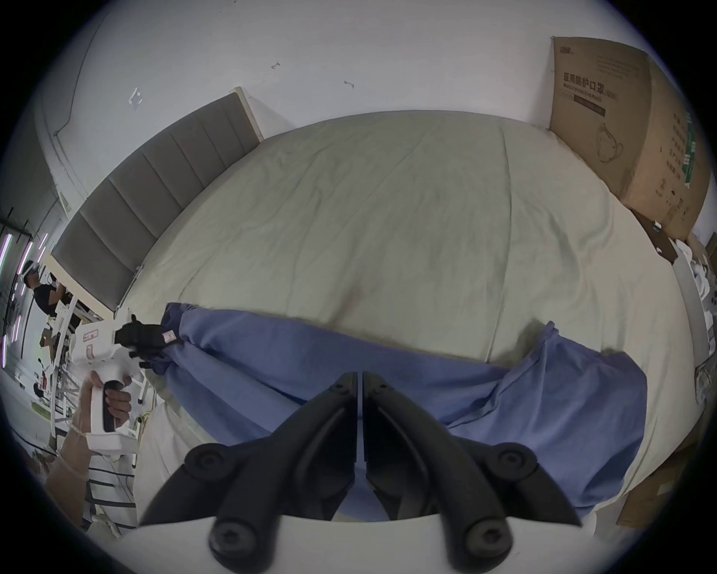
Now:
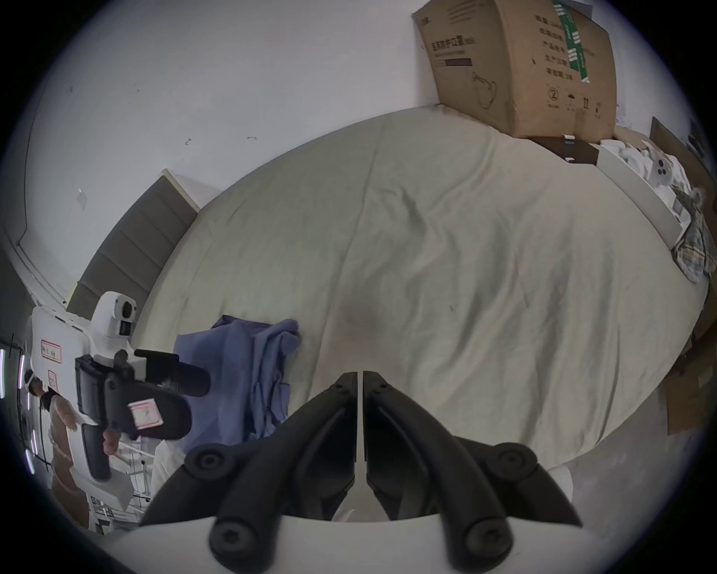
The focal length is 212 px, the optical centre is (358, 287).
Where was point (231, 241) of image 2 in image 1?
[317, 181]
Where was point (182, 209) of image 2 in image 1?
[244, 133]
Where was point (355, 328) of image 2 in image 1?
[517, 359]
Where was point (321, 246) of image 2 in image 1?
[469, 237]
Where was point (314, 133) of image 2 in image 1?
[418, 104]
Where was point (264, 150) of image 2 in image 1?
[358, 101]
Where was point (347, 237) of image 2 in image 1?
[501, 241]
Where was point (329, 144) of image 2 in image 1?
[441, 122]
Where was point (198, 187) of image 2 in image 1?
[269, 115]
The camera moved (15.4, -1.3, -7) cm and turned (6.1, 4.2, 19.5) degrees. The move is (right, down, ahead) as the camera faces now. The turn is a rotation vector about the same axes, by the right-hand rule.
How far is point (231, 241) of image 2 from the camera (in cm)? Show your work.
Match in image 1: (317, 181)
Lens distortion: too large to triangulate
Depth by eye: about 48.0 cm
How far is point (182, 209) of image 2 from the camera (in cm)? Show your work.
Match in image 1: (244, 133)
Lens distortion: too large to triangulate
Depth by eye: about 91.5 cm
